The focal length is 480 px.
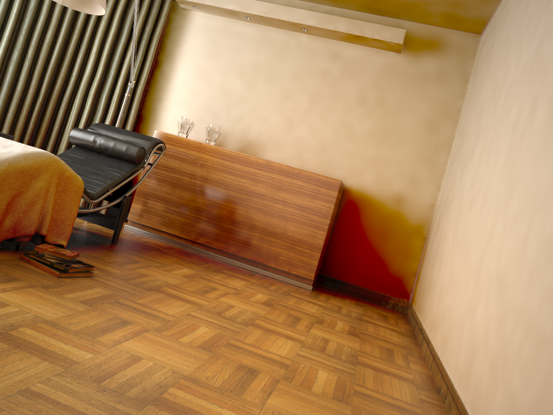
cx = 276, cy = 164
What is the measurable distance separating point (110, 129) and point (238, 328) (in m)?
2.08

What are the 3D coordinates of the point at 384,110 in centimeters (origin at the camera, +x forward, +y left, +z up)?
(423, -96, 48)

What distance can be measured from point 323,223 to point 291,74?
4.88 feet

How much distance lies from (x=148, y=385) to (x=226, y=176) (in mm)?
2675

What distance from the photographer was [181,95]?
4.63 metres

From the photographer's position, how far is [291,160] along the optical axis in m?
4.33

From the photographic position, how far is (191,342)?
1.80 m

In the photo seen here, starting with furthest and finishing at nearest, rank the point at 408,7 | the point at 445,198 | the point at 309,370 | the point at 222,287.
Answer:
the point at 408,7
the point at 445,198
the point at 222,287
the point at 309,370

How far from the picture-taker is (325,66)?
4.39m

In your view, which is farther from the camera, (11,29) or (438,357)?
(11,29)

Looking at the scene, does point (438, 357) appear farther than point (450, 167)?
No

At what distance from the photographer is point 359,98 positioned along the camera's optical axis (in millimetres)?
4285

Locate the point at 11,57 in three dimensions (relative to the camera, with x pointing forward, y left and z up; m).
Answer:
(3.90, 2.17, 0.87)

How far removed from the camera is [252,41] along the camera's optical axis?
456 cm

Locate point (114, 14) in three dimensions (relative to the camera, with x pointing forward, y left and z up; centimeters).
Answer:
(433, 147, 136)

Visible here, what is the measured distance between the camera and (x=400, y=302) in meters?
3.99

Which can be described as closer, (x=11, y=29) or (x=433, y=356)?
(x=433, y=356)

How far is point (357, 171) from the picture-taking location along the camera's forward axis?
4.20m

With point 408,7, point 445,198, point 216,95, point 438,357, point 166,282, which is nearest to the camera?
point 438,357

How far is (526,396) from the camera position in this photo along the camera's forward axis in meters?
1.18

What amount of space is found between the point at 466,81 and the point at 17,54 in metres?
3.78

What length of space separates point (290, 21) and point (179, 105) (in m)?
1.33

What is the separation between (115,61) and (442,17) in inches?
114
